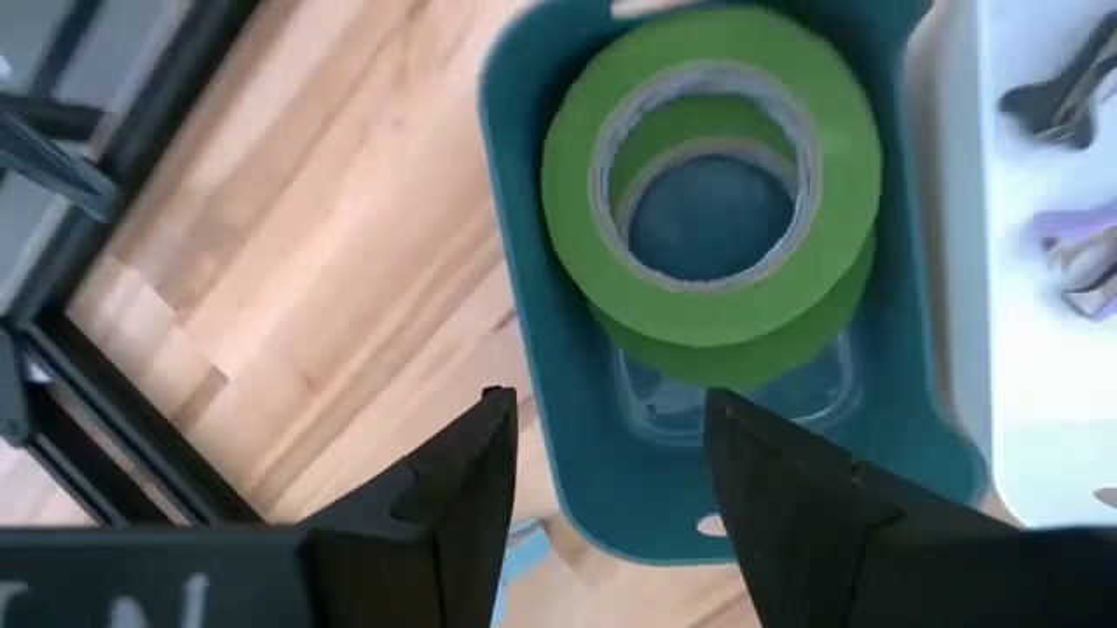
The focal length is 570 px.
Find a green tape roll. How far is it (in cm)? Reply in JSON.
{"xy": [704, 49], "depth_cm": 20.1}
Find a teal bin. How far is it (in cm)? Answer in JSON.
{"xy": [630, 470], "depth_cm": 25.0}
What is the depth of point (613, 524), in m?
0.218
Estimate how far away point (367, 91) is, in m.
0.286
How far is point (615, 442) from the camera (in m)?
0.259
